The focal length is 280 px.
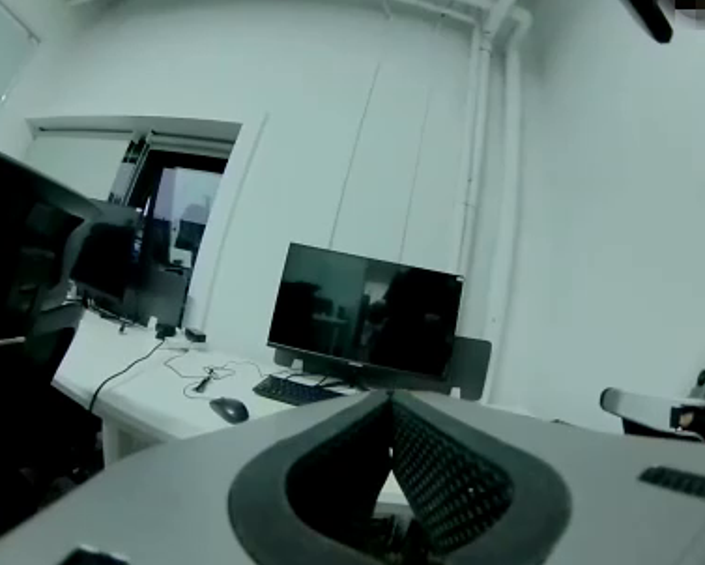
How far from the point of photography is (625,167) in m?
0.70

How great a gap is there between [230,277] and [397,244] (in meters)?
0.74

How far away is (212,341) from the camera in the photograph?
1.18 metres

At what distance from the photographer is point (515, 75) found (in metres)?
1.18

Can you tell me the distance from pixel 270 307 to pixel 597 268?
1.32 m

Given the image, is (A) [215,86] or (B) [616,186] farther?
(A) [215,86]

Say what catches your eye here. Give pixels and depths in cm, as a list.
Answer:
- small dark computer mouse (229,410): 58.6 cm
- white desk (150,391): 59.3 cm
- dark monitor (365,317): 94.1 cm
- keyboard (296,391): 82.1 cm

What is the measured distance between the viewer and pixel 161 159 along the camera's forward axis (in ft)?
4.90

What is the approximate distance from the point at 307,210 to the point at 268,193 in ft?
0.66

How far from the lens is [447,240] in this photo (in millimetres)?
1194

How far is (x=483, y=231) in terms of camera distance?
3.834 feet

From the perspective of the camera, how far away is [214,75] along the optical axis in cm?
128.9

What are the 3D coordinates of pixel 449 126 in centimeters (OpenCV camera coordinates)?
(47.5, -78.7, 123.6)

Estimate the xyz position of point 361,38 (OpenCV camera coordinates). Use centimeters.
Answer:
(1.4, -139.2, 129.0)

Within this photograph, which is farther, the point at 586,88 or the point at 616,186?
the point at 586,88

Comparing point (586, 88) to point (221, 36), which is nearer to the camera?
point (586, 88)

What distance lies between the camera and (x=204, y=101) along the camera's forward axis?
4.175 ft

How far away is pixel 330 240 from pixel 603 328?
1123mm
